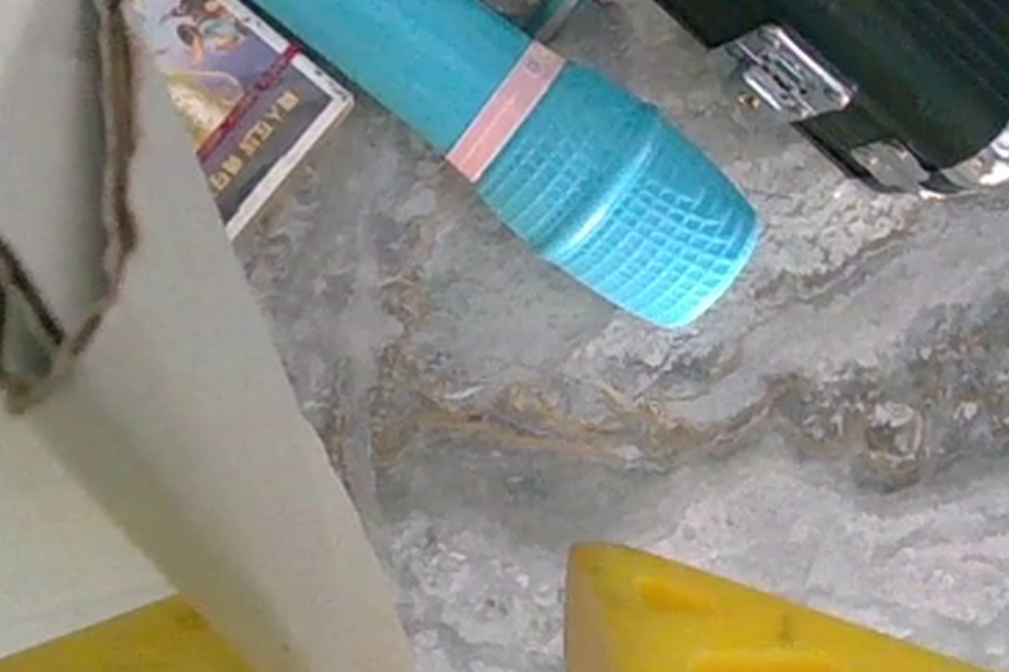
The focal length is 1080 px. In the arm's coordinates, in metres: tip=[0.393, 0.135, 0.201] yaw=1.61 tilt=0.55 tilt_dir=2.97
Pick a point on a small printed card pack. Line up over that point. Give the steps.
Small printed card pack: at (203, 70)
Going straight down, the gripper lands at: (360, 406)
Gap right in the image ~ -0.037 m
Gap up in the image ~ 0.082 m
Image right, in the arm's axes = (cos(yaw), sin(yaw)) = (cos(1.61), sin(1.61)) = (-0.039, 0.999)
Image up, in the arm's axes = (-sin(yaw), cos(yaw)) = (-0.999, -0.039)
Move = gap right * image right + gap up * image up = -0.037 * (-0.039, 0.999) + 0.082 * (-0.999, -0.039) = (-0.080, -0.040) m
New position = tip + move = (0.393, 0.135) + (-0.080, -0.040) = (0.313, 0.095) m
Length of the move = sqrt((-0.080)**2 + (-0.040)**2) = 0.089 m
Lined up before moving (within 0.02 m)? 0.089 >= 0.02, so no
